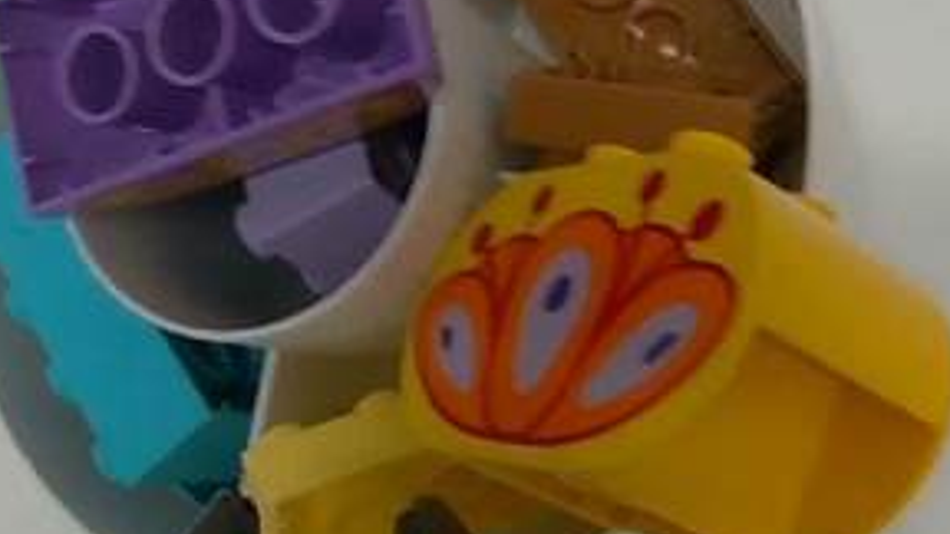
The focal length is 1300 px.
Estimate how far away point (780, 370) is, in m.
0.131
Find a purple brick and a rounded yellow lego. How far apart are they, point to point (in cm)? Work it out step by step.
Purple brick: at (235, 34), depth ≈ 15.4 cm
Rounded yellow lego: at (651, 341), depth ≈ 13.1 cm
Offset across the image ≈ 5.7 cm
Depth offset = 15.4 - 13.1 = 2.3 cm
Total distance = sqrt(offset across the image^2 + depth offset^2) = sqrt(5.7^2 + 2.3^2) = 6.1 cm
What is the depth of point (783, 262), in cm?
12.8
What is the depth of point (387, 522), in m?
0.182
